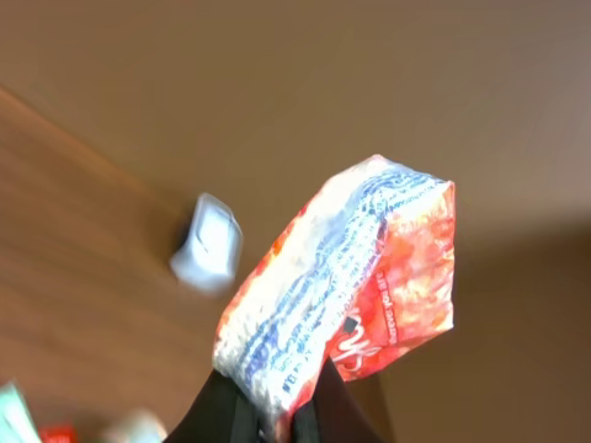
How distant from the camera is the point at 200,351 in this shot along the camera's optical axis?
60.5cm

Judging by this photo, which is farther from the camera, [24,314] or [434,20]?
[434,20]

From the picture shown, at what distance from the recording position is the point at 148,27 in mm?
506

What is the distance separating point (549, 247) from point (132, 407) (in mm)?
992

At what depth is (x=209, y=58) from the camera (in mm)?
547

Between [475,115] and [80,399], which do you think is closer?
[80,399]

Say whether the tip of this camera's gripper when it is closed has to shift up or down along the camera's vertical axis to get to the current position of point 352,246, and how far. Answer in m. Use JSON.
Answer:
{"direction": "up", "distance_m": 0.029}

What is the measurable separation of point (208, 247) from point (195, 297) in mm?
86

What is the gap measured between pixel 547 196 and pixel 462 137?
293 millimetres

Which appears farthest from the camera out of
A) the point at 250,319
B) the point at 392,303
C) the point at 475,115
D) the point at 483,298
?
the point at 483,298

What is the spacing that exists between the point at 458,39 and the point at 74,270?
23.82 inches

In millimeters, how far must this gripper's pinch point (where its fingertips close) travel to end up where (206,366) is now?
555

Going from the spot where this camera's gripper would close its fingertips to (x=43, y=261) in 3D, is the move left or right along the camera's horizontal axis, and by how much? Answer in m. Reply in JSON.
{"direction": "left", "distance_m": 0.300}

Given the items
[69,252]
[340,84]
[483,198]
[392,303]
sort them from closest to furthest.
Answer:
[392,303] → [69,252] → [340,84] → [483,198]

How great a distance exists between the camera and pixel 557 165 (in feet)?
2.583

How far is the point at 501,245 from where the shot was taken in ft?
3.191

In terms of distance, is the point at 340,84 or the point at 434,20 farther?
the point at 340,84

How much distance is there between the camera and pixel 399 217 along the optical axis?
3.15 inches

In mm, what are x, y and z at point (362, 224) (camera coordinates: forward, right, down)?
(78, 13, 1)

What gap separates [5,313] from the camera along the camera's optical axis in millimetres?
405

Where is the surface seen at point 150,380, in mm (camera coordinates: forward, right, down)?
(510, -189, 208)

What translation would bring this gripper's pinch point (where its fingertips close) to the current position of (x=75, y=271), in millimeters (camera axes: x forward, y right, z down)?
(401, -276, 30)

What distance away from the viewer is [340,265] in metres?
0.074

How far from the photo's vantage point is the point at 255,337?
71 millimetres

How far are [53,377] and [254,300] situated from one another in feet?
1.471

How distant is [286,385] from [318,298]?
16mm

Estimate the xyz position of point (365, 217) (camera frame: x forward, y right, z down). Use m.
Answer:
(0.079, 0.014, -0.001)
